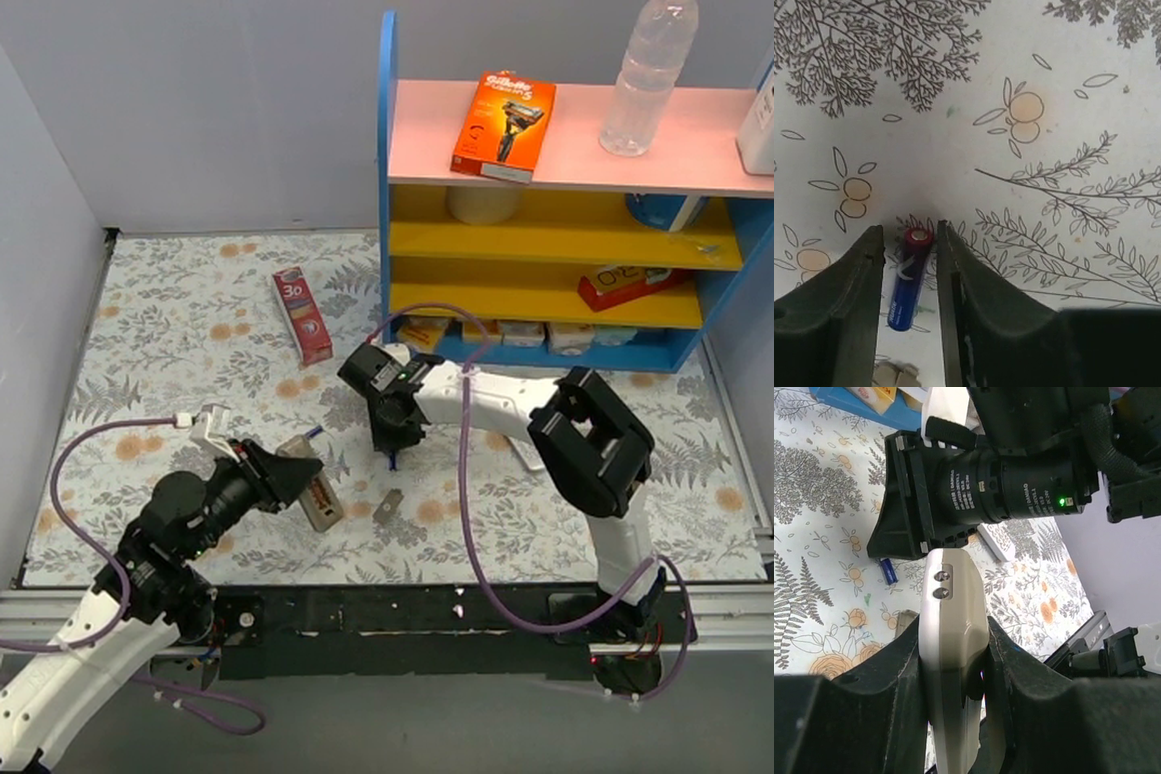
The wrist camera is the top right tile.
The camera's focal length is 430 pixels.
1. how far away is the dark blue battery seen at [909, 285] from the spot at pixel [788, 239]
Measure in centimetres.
approx. 4.8 centimetres
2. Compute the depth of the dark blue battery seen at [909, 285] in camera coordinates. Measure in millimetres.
approx. 151 millimetres
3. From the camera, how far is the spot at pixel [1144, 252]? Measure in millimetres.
approx. 159 millimetres
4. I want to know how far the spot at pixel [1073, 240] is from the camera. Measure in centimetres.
approx. 15.5 centimetres
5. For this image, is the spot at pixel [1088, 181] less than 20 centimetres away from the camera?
yes
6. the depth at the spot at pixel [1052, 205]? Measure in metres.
approx. 0.148 metres
